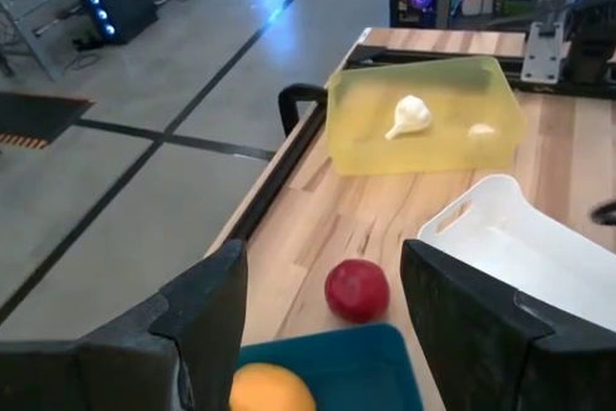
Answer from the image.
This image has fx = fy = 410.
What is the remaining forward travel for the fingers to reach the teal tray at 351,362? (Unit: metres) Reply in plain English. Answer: The gripper's remaining advance to be level with the teal tray at 351,362 is 0.218 m.
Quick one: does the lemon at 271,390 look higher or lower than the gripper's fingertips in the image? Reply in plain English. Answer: The lemon at 271,390 is lower in the image.
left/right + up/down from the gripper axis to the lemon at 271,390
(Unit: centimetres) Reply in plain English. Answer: In gripper coordinates, pointing the fingers straight at the lemon at 271,390 calls for a shift of 2.4 cm left and 22.7 cm down.
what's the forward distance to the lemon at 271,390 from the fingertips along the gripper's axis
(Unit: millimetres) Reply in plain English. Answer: Along the tool axis, the lemon at 271,390 sits beyond the tool tip by 173 mm.
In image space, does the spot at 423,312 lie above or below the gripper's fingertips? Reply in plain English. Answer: The spot at 423,312 appears below the gripper's fingertips in the photo.
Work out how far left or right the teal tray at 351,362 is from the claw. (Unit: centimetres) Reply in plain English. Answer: With respect to the gripper tips, the lateral displacement of the teal tray at 351,362 is 5.2 cm right.
